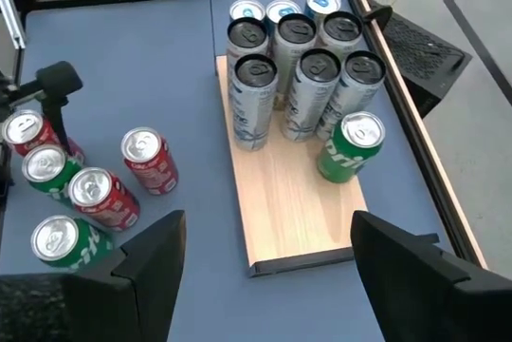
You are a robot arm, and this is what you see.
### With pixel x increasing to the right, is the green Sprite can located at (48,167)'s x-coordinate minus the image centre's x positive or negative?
negative

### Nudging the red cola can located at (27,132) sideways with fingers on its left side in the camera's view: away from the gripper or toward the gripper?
toward the gripper

